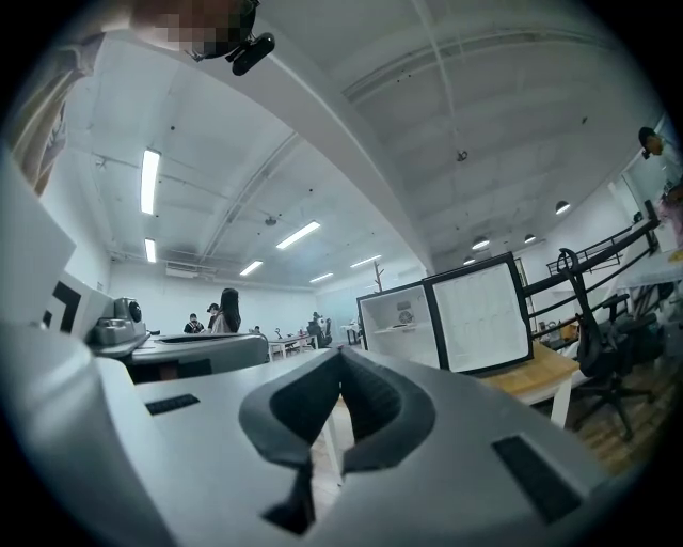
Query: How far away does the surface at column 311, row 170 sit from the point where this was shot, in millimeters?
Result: Roughly 2501 millimeters from the viewpoint.
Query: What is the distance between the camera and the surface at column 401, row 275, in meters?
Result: The surface at column 401, row 275 sits about 5.459 meters away.
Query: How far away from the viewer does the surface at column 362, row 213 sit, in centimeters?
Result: Maybe 391.3 centimeters.
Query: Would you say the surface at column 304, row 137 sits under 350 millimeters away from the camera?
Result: No.
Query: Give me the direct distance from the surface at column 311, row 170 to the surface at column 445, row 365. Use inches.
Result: The distance is about 120.1 inches.
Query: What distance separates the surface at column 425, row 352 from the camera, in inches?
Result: The camera is 32.0 inches from the surface at column 425, row 352.
